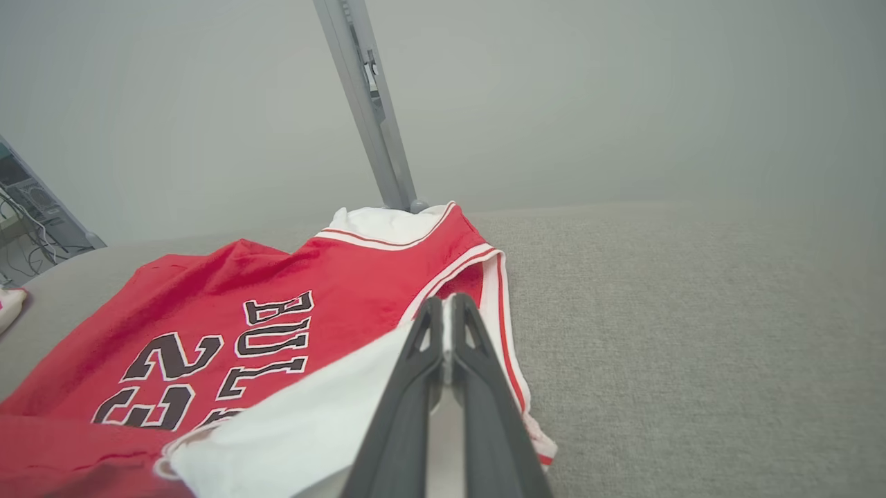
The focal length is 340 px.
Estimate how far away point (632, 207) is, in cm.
33.7
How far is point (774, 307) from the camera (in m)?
0.21
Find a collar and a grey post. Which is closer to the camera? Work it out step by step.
Collar: at (403, 245), depth ~ 31.6 cm
Grey post: at (367, 103), depth ~ 58.5 cm
Depths: 31.6 < 58.5
Closer: collar
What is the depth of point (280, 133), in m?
0.64
